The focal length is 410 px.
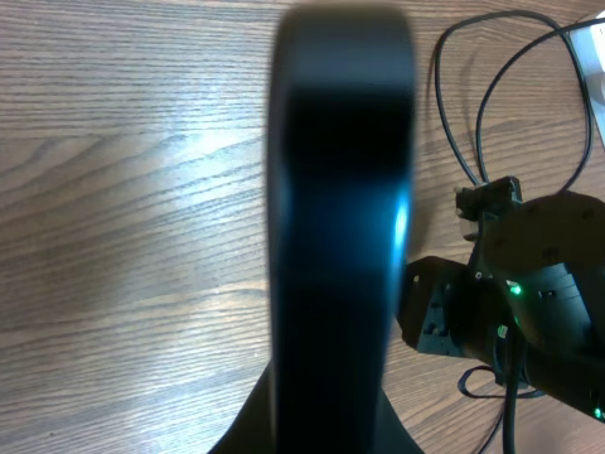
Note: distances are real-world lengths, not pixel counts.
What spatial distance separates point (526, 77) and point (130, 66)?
15.35 inches

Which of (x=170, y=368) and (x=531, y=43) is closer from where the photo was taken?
(x=170, y=368)

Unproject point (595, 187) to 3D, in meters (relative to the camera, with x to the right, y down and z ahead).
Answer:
(0.358, -0.048, 0.497)

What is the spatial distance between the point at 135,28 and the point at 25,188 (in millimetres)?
131

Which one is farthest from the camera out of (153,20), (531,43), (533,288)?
(531,43)

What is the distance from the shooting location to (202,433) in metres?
0.331

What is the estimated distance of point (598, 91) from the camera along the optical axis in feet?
1.479

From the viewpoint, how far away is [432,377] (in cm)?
42.4

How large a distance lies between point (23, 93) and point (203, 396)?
0.253 m

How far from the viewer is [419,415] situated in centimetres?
42.2

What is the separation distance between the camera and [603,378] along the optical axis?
19.2cm

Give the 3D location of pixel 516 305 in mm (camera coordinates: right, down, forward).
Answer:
(104, 38, 199)

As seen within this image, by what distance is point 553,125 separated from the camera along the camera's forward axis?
457mm

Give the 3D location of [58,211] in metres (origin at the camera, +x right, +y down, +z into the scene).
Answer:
(-0.165, -0.011, 0.275)

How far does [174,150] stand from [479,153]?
29.4 centimetres

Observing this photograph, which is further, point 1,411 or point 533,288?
point 1,411

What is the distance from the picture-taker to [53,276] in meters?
0.277

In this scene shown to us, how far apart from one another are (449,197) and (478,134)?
2.69 inches

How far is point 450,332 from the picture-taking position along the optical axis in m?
0.289

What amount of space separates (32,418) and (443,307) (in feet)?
0.971

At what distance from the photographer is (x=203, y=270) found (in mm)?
318

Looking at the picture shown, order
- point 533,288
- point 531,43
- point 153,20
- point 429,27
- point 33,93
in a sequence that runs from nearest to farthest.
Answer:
point 533,288 → point 33,93 → point 153,20 → point 429,27 → point 531,43
